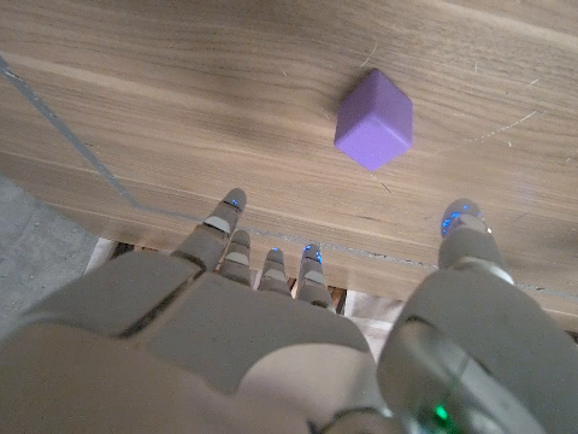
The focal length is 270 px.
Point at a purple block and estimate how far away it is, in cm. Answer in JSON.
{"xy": [375, 118], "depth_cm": 17.3}
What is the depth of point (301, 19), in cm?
16.9
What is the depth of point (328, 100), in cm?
21.7
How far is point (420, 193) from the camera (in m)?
0.301
